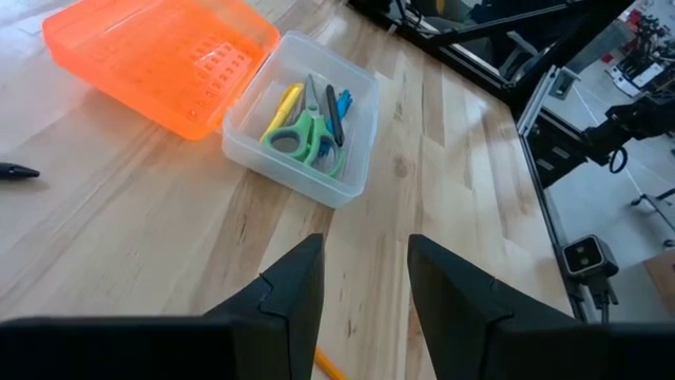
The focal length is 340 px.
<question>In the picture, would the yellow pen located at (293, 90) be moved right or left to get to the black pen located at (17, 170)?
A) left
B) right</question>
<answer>A</answer>
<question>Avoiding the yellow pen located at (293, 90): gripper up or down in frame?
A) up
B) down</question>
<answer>B</answer>
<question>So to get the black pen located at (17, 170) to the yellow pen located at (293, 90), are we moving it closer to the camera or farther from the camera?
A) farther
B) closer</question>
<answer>A</answer>
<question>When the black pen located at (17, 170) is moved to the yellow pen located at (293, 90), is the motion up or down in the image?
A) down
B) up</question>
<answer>B</answer>
